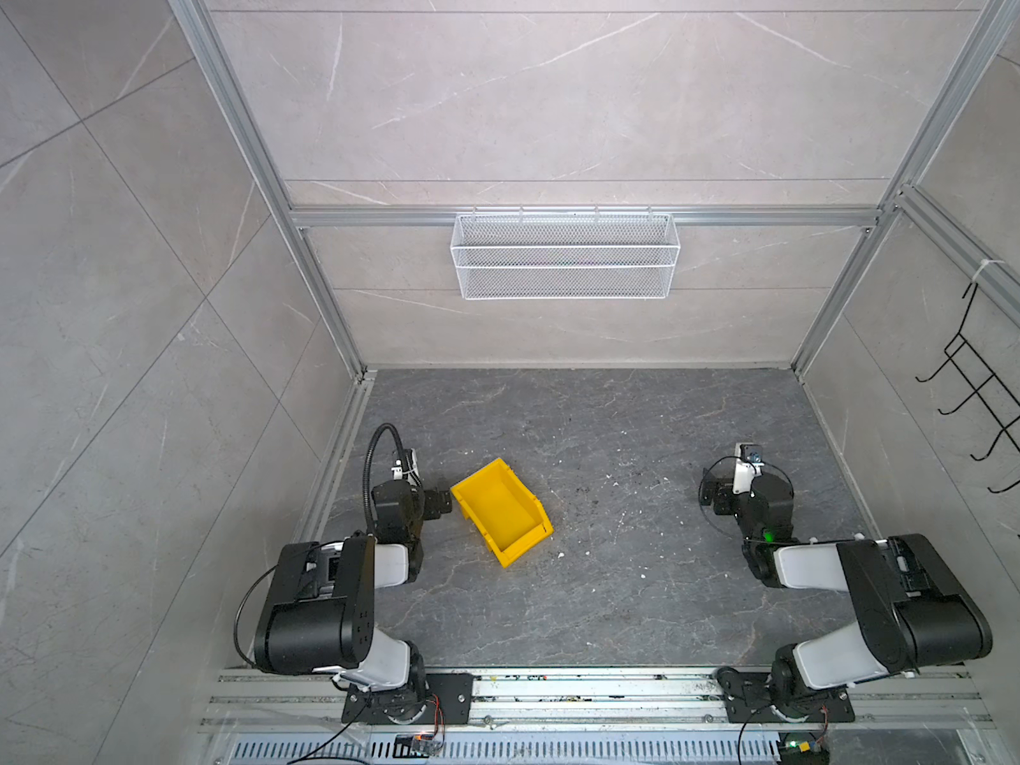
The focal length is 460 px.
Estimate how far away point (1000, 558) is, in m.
0.73
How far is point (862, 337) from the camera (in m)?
1.06
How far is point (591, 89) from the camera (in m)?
0.78
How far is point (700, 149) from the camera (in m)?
0.86
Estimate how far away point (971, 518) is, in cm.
77.4
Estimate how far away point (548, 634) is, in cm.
81.7
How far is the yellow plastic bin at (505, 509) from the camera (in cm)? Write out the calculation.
Endpoints: (477, 470), (533, 548)
Actual span ≈ 19.0 cm
Apparent span = √((533 − 477)² + (548 − 470)²) = 96 px
Distance from the camera = focal length × actual span ÷ apparent span = 460 × 19.0 ÷ 96 = 91.0 cm
